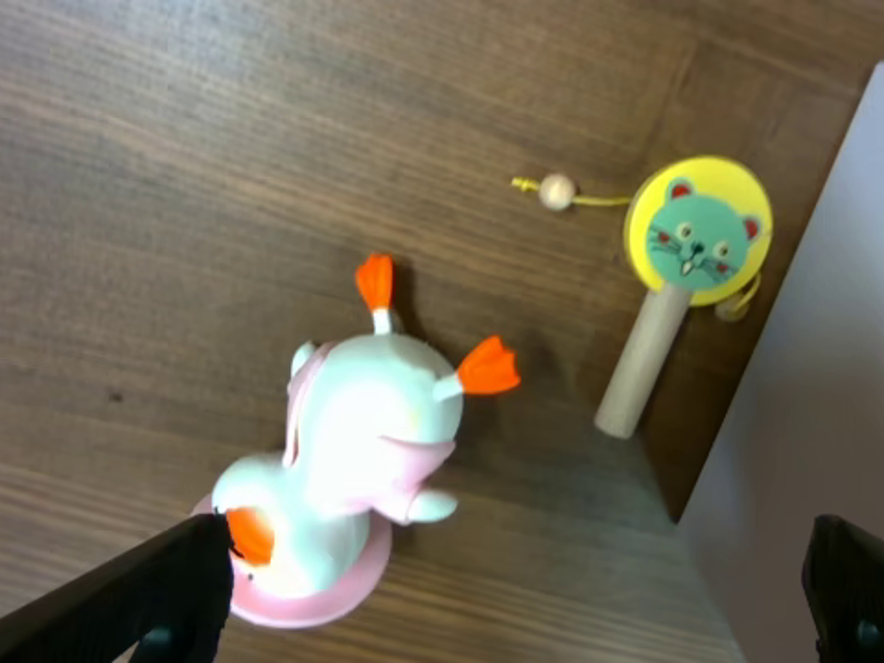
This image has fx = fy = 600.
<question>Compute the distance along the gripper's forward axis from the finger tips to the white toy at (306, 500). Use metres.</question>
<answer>0.073</answer>
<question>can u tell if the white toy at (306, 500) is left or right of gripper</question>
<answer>left</answer>
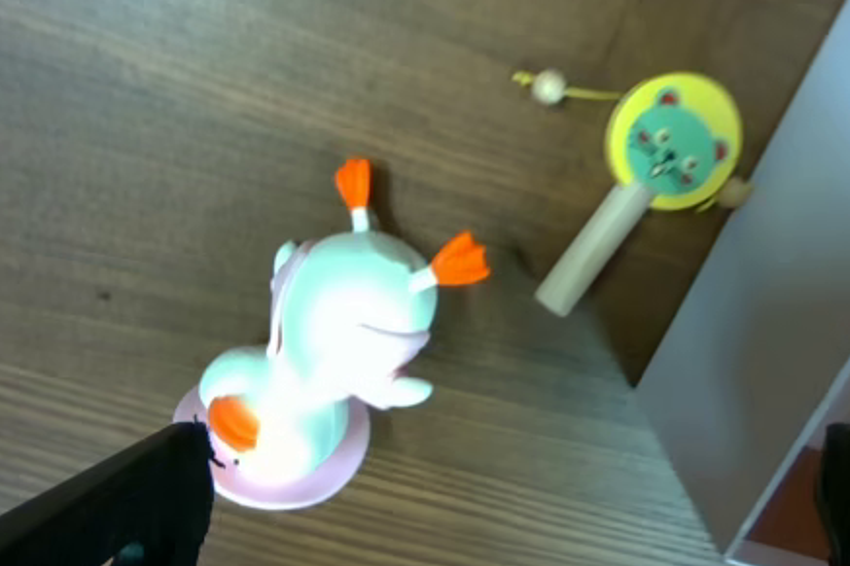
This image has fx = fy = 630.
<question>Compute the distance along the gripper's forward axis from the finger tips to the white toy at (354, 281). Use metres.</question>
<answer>0.101</answer>
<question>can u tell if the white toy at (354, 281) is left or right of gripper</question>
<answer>left</answer>
